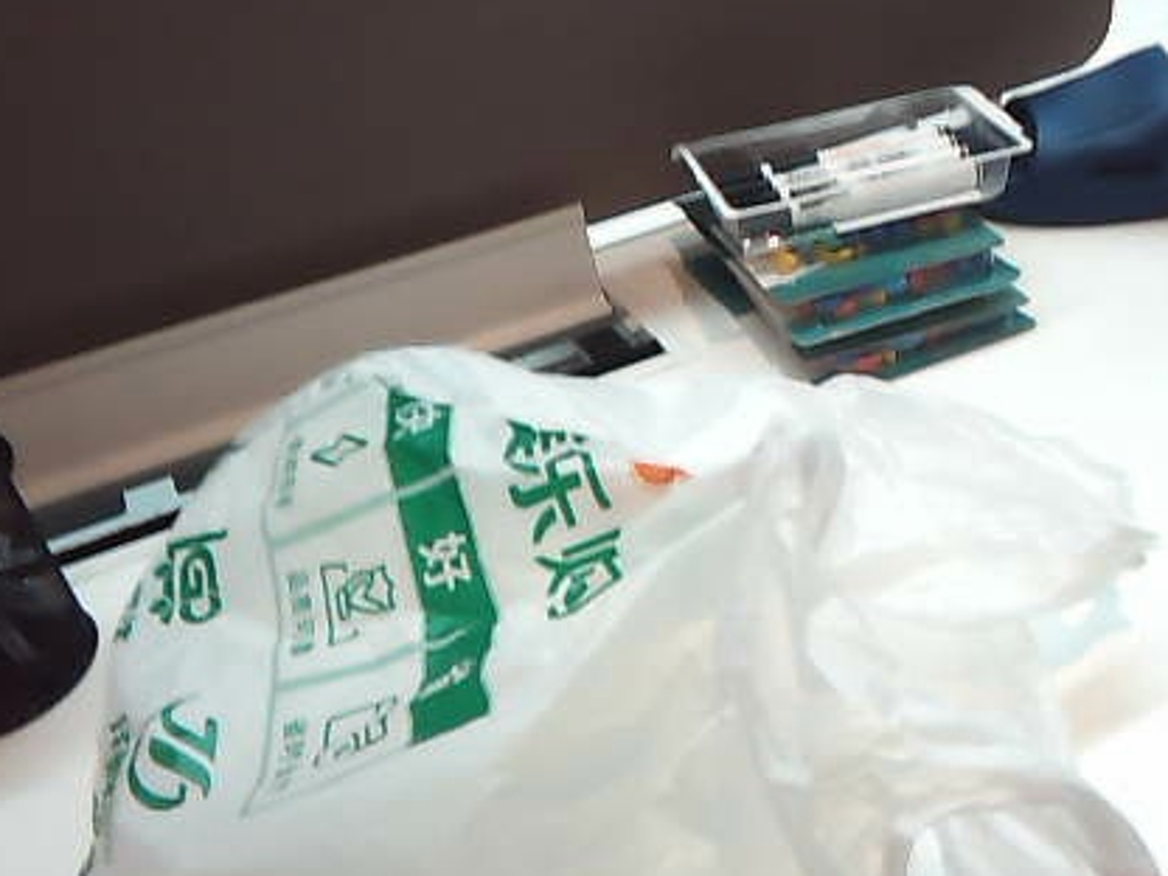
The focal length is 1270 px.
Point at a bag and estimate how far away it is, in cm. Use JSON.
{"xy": [492, 644], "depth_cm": 33.1}
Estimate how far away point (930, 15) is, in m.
0.811
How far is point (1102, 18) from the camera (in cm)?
87.9
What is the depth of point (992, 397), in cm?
62.7
